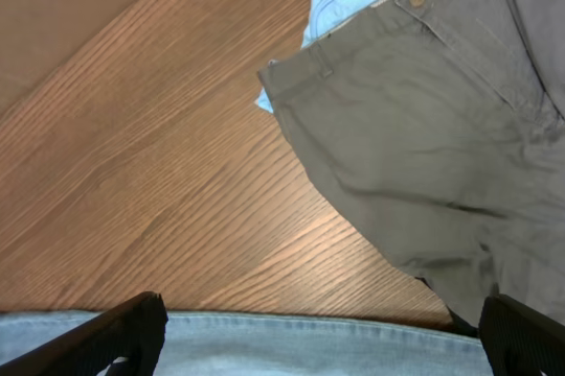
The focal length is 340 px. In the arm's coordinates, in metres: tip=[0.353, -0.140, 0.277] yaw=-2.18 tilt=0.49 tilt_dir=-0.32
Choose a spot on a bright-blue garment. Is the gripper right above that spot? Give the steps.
Bright-blue garment: at (331, 17)
Where the gripper would land: (360, 231)
Offset right in the image ≈ -0.034 m
Offset up in the image ≈ 0.234 m
Image right, in the arm's axes = (cos(yaw), sin(yaw)) = (cos(-2.18), sin(-2.18)) = (-0.572, -0.820)
Image up, in the arm's axes = (-sin(yaw), cos(yaw)) = (0.820, -0.572)
Move = offset right × image right + offset up × image up = -0.034 × (-0.572, -0.820) + 0.234 × (0.820, -0.572) = (0.211, -0.106) m
Target = tip + move = (0.353, -0.140) + (0.211, -0.106) = (0.564, -0.246) m
Distance to move = √(0.211² + (-0.106)²) = 0.236 m
Lined up (within 0.02 m)? 0.236 ≥ 0.02, so no
